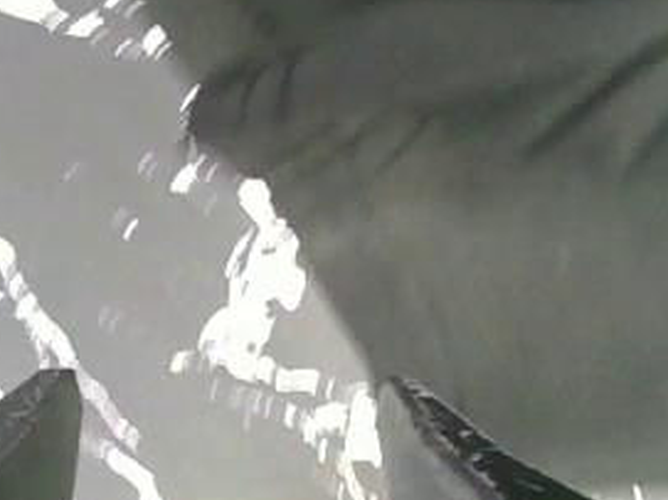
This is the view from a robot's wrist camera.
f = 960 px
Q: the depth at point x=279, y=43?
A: 0.184 m
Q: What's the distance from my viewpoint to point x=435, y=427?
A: 0.118 m
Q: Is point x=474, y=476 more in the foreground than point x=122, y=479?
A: yes
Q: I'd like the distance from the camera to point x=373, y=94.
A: 0.182 m
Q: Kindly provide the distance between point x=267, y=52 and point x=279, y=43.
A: 0.004 m
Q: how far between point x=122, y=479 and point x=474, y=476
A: 0.192 m
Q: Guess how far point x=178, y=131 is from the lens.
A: 0.203 m
